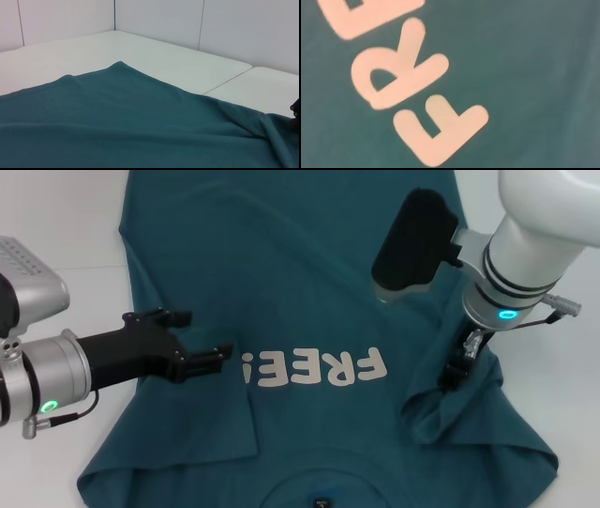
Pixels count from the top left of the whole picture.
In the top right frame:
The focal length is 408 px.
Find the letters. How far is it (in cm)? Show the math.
Position in the image: (410, 84)
Edge pixels: (383, 47), (415, 93)
Apparent size = √((415 − 383)² + (93 − 47)²) = 56 px
Real size ≈ 2.8 cm
Depth = focal length × real size ÷ apparent size = 408 × 2.8 ÷ 56 = 20.4 cm
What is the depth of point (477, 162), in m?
0.215
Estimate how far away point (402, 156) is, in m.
0.202
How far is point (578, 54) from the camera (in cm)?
24.6
